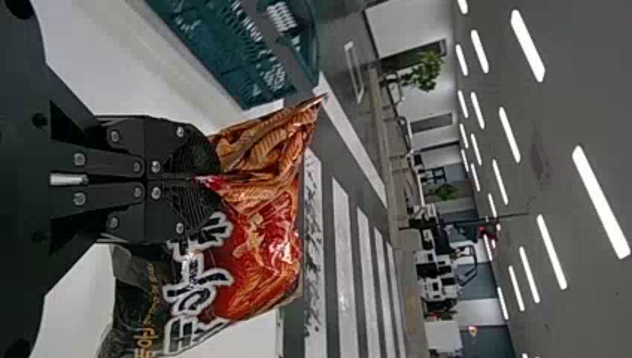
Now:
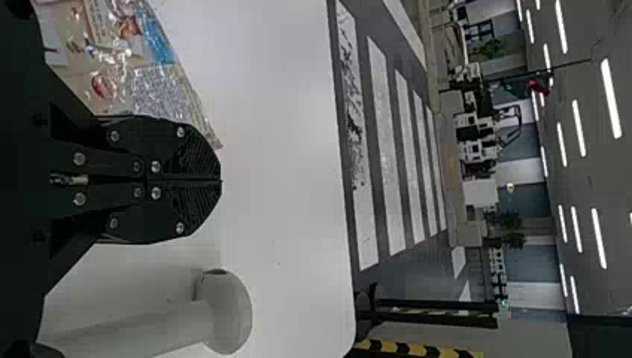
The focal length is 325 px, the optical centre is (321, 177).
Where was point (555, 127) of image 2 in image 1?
[507, 270]
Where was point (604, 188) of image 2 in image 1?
[562, 340]
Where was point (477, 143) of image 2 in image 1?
[437, 281]
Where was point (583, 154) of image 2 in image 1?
[537, 300]
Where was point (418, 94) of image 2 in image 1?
[378, 231]
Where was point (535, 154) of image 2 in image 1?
[493, 294]
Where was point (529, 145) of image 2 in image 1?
[487, 285]
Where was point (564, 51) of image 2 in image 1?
[505, 203]
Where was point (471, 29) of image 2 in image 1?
[427, 173]
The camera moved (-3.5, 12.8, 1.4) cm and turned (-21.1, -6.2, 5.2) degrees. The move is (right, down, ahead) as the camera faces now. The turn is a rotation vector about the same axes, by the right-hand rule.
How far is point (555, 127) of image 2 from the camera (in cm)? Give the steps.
Match in image 1: (507, 270)
Lens distortion: small
Corrected for the turn = (507, 270) rotated by (21.1, 6.2, -5.2) degrees = (554, 131)
Parallax in y = 131 - 127 = 4 px, too small to triangulate
Estimated depth ≈ 943.2 cm
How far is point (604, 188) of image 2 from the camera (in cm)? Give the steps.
Match in image 1: (562, 340)
Lens distortion: small
Corrected for the turn = (562, 340) rotated by (21.1, 6.2, -5.2) degrees = (602, 193)
Parallax in y = 193 - 188 = 5 px, too small to triangulate
Estimated depth ≈ 594.1 cm
